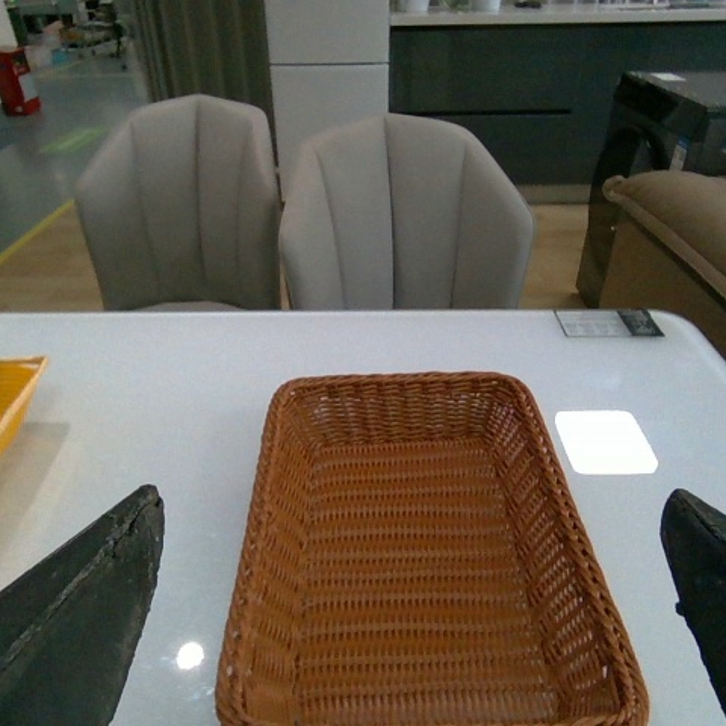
Prompt: Measure how far the basket near (424, 561) is from the gripper's fingertips. (Unit: meters) Round it. Reply in plain English.
Response: My estimate: 0.40m.

